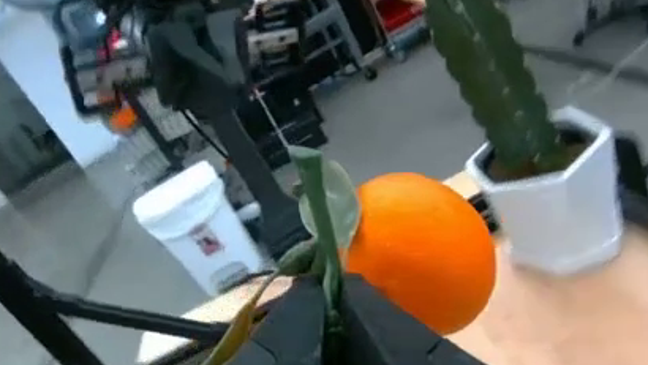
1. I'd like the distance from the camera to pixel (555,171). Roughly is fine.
55 centimetres
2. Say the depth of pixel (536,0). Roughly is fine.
401 centimetres
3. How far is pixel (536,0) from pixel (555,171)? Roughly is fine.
394 centimetres
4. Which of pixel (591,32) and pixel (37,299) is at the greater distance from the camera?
pixel (591,32)
